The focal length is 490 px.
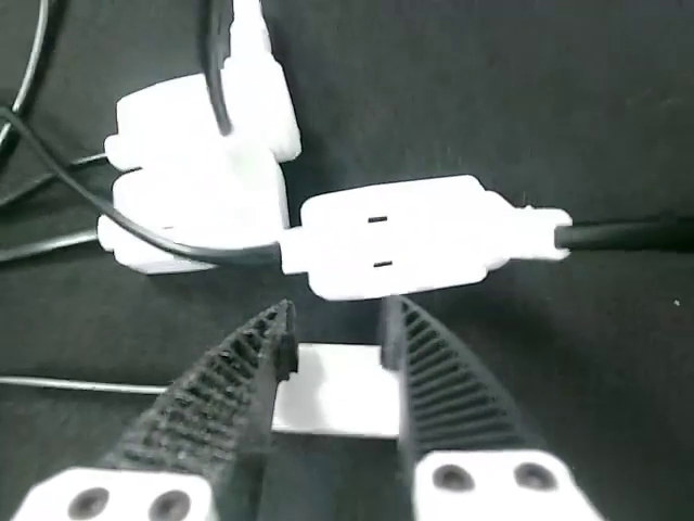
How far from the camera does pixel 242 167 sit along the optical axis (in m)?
0.131

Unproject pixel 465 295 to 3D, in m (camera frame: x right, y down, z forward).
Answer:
(0.037, 0.013, 0.147)

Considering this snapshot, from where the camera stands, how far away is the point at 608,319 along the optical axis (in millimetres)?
143

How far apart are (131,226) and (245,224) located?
0.033 m

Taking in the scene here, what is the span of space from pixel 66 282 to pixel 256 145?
2.96 inches

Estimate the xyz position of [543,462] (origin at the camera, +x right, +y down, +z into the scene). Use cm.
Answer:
(3.2, 3.3, 7.7)

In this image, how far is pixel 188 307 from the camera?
149mm

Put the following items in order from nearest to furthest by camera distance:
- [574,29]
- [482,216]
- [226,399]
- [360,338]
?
[226,399]
[482,216]
[360,338]
[574,29]

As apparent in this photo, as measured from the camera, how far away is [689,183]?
15.2 centimetres

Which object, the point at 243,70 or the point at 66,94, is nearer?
the point at 243,70

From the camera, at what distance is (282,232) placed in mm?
133

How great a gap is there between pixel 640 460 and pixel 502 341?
0.155ft

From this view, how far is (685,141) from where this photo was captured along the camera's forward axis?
6.10 inches

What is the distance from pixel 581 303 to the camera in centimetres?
14.5

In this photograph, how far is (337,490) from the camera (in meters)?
0.136

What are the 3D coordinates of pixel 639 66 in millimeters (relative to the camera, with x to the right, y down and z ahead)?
(98, -61, 162)

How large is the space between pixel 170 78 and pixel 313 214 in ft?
0.270

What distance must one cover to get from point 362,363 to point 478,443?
48 mm

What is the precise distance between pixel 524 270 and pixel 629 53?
3.27 inches

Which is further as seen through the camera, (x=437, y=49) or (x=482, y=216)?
(x=437, y=49)

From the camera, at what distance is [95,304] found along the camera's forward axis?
15.1 centimetres

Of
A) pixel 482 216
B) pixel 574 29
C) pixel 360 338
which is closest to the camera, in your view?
pixel 482 216

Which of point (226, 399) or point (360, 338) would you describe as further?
point (360, 338)
